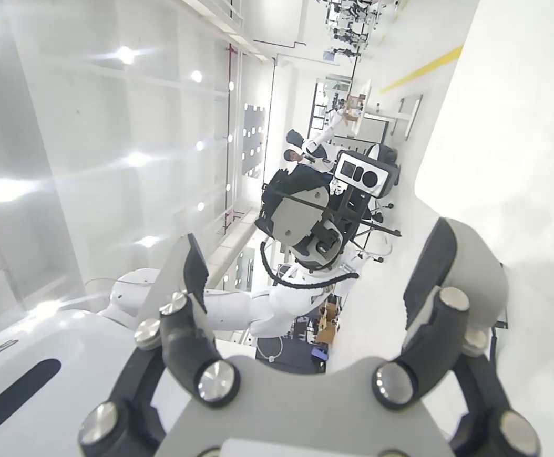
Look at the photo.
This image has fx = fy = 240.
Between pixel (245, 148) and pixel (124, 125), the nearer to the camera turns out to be pixel (124, 125).
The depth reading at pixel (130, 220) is 532 cm.
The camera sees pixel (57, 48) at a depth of 379 cm.
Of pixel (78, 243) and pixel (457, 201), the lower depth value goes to pixel (457, 201).
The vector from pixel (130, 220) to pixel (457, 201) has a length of 594 cm.
